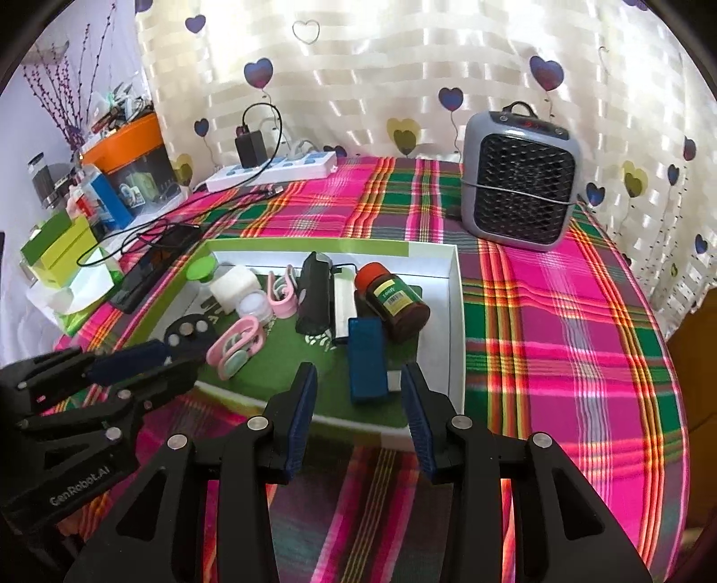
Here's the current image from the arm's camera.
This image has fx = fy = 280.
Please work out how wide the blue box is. ~2.3 centimetres
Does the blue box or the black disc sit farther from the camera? the black disc
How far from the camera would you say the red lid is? ~19.2 centimetres
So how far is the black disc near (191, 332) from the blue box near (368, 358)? ~13.5 centimetres
